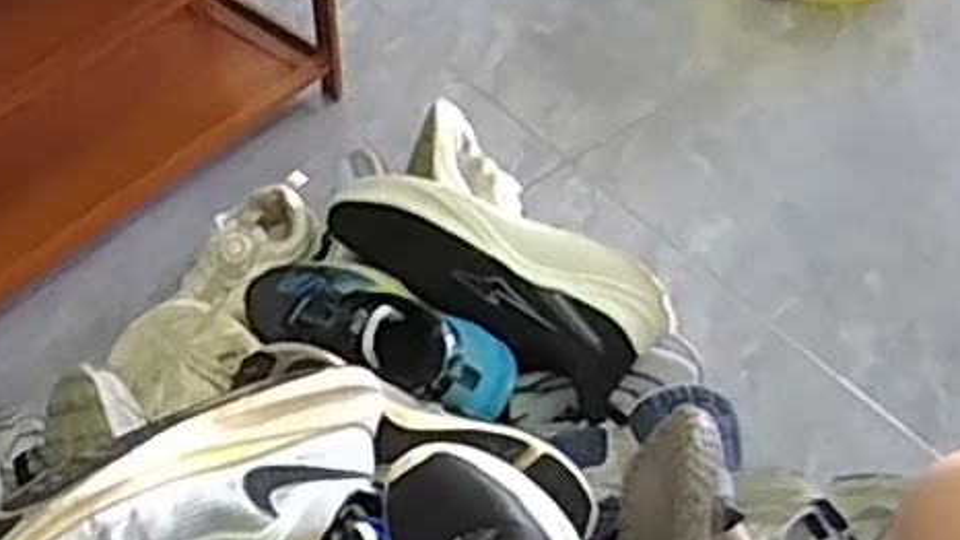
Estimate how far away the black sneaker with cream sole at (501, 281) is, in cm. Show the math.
Edges: (352, 181), (632, 373)
True span: about 26.8 cm
Span in the image = sqrt((632 - 352)^2 + (373 - 181)^2) = 340 px
Focal length: about 1190 px
Distance = focal length * true span / span in the image = 1190 * 26.8 / 340 = 93.8 cm
